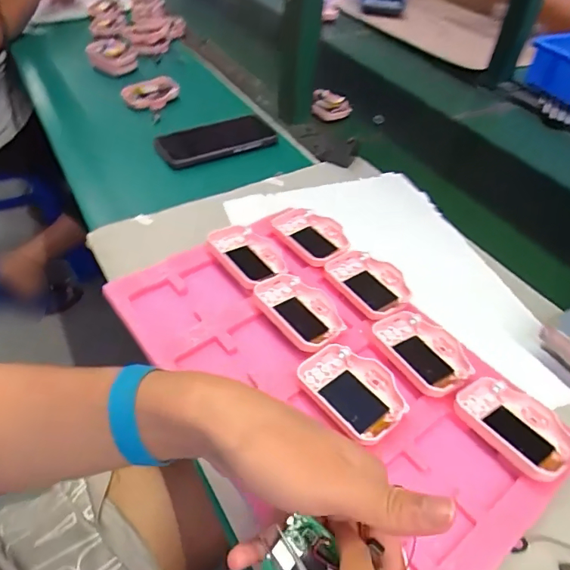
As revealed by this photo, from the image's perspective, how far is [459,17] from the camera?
121.4 cm

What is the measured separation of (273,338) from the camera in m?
0.412

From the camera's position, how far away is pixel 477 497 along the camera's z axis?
325mm

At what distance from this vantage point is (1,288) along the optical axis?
1445mm

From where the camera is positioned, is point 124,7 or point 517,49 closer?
point 517,49

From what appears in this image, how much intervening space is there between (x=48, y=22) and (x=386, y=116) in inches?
30.26

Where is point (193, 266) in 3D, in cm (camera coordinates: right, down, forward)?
(-9.1, -1.9, 46.6)

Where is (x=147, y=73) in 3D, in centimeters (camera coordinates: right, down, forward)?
(-23.7, -36.5, 80.6)

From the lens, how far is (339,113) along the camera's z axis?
0.768m

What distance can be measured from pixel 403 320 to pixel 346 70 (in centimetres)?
77.6

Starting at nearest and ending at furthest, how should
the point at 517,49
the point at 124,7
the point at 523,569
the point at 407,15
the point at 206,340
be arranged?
the point at 523,569 < the point at 206,340 < the point at 517,49 < the point at 124,7 < the point at 407,15

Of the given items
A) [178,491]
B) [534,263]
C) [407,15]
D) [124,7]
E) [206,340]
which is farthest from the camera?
[407,15]

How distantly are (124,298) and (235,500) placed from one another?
20.9 cm

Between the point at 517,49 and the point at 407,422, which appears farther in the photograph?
the point at 517,49

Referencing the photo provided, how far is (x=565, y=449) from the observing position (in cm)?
34.6

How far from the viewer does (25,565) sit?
0.404m

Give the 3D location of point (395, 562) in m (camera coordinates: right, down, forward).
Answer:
(0.062, 0.155, 0.260)

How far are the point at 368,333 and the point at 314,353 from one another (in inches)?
2.30

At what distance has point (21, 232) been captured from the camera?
1.512m

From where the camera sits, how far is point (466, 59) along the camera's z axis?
1297mm

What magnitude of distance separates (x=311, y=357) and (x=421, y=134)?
1.759 feet

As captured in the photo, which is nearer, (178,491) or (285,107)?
(178,491)

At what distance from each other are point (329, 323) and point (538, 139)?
65.0cm
